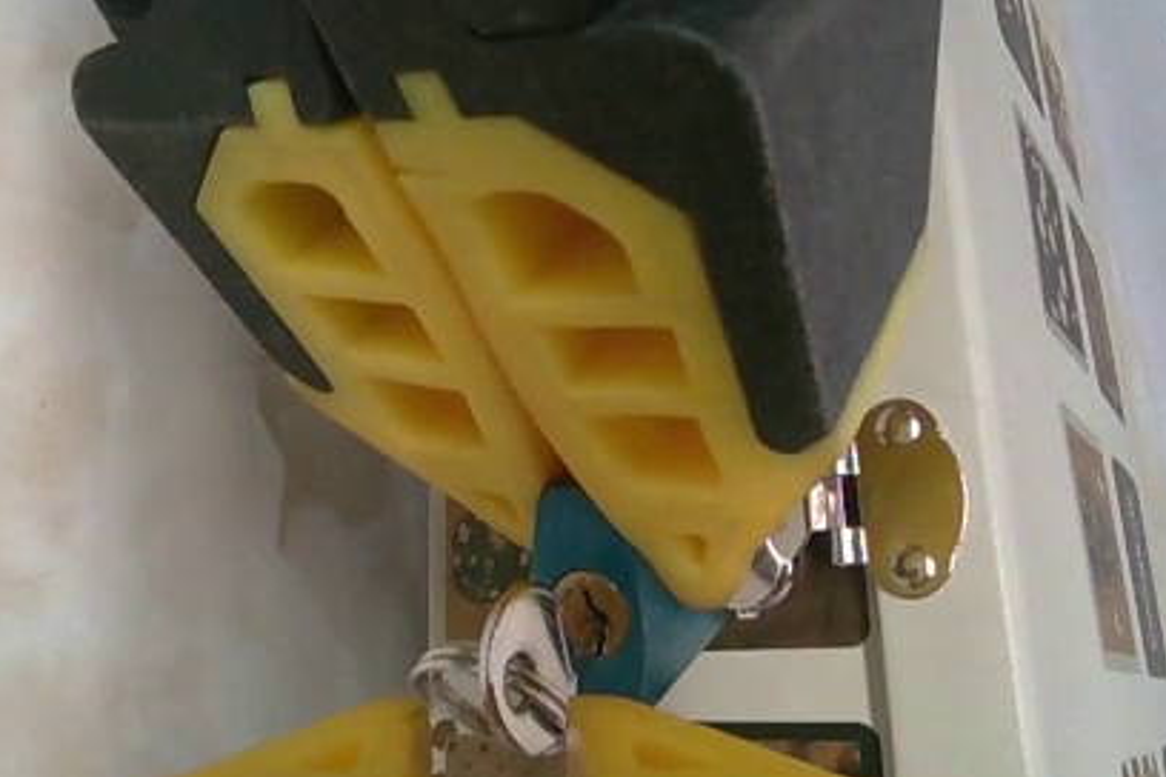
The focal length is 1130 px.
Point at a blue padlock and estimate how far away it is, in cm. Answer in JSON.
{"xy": [613, 595], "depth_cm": 10.5}
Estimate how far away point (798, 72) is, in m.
0.06
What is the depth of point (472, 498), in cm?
11.1
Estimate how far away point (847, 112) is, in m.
0.07
